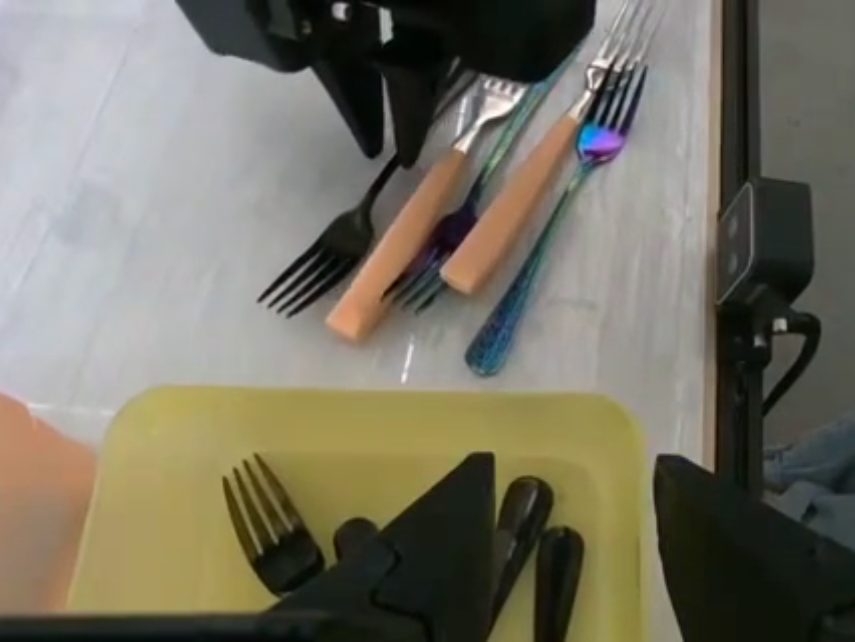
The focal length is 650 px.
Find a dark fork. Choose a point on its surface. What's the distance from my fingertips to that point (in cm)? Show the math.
Where the fingertips would meet: pixel (577, 480), depth ≈ 11.0 cm
Dark fork: pixel (281, 550), depth ≈ 25.8 cm
Forward = object depth − fingertip depth = 25.8 − 11.0 = 14.8 cm
Right of the fingertips ≈ -10.4 cm
Down from the fingertips ≈ 5.4 cm
Straight-line distance = √(forward² + right² + down²) = √(14.8² + (-10.4)² + 5.4²) = 18.9 cm
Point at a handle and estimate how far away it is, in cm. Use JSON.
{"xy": [358, 311], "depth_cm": 29.5}
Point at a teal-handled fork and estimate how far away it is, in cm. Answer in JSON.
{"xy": [613, 111], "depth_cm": 33.4}
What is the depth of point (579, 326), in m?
0.30
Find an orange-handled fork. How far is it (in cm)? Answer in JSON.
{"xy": [496, 231], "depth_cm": 30.6}
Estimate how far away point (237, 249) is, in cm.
32.2
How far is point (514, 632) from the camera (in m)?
0.26
